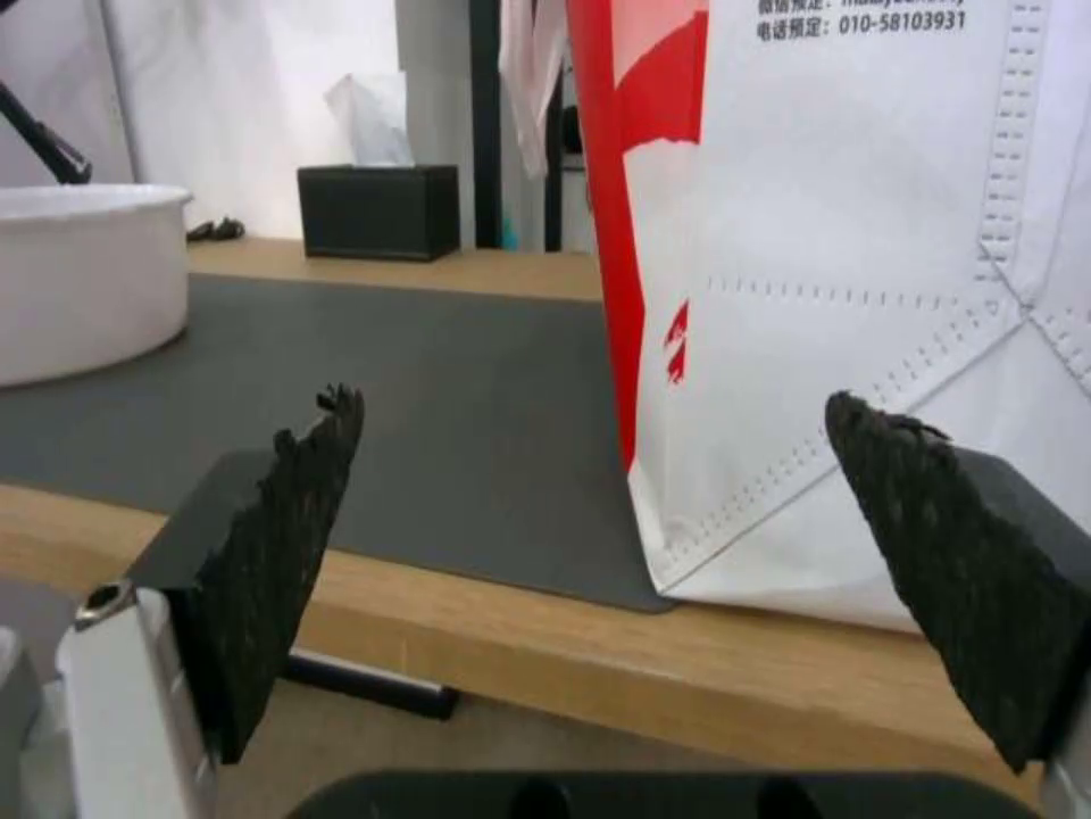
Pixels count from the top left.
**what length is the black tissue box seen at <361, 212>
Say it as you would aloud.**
Twenty-three centimetres.

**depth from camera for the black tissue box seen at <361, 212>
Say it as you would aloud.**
Seventy-nine centimetres.

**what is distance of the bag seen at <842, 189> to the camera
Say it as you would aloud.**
Nineteen centimetres.

